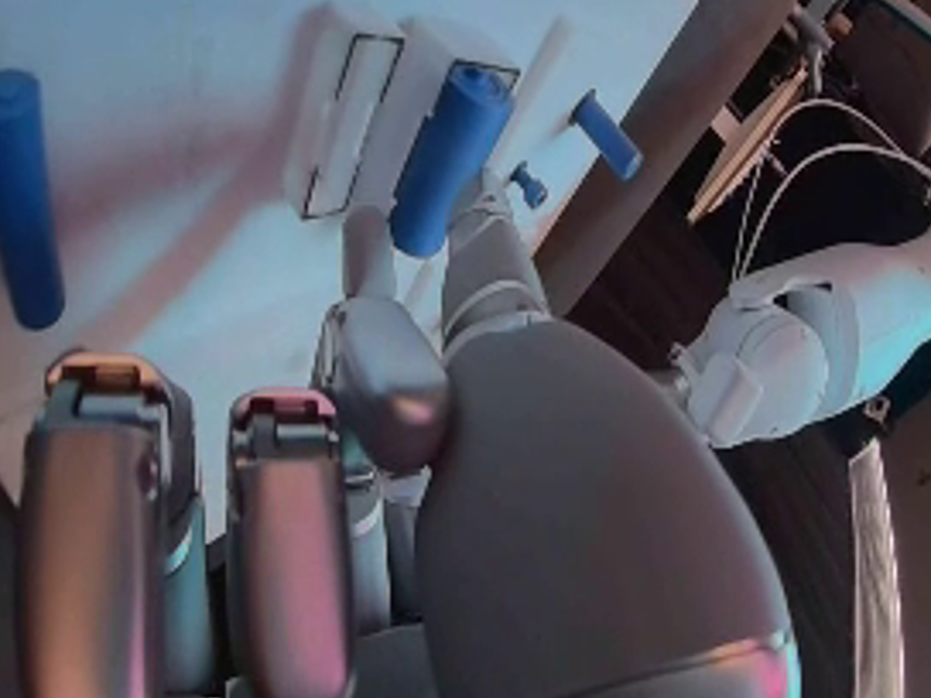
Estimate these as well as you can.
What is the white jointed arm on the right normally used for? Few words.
Moving and handling objects
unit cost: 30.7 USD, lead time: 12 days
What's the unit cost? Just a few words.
30.7 USD
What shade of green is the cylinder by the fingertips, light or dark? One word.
Blue
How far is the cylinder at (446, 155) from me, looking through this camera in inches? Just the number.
5.9
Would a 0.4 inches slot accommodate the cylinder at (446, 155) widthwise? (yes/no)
No
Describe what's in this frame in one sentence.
A grey robot hand is over a pale table with several blue cylindrical pieces and white blocks with black outlines, and a white robot arm is off to the right.
